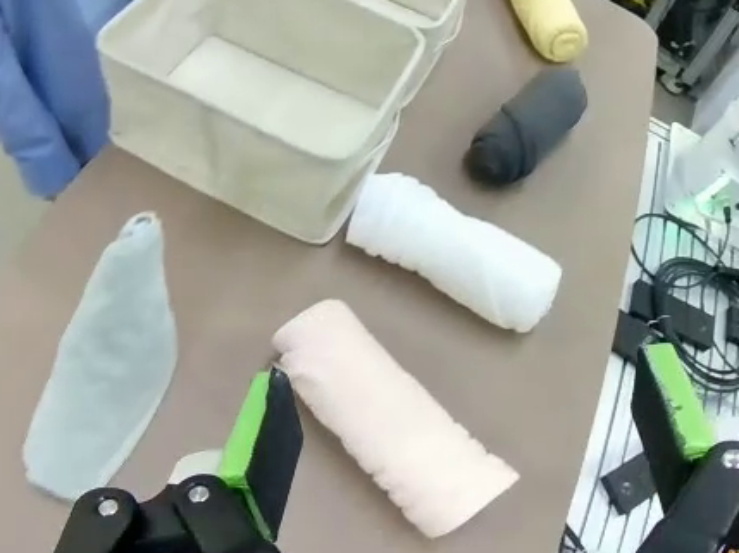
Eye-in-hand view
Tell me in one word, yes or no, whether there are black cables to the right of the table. Yes
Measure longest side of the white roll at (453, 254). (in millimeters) 210
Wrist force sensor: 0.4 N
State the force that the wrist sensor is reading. 0.4 N
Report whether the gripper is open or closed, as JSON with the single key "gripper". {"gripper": "open"}
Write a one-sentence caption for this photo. A robot gripper reaches over a brown table holding rolled cloths and fabric bins.
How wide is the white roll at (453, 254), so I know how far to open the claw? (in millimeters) 77
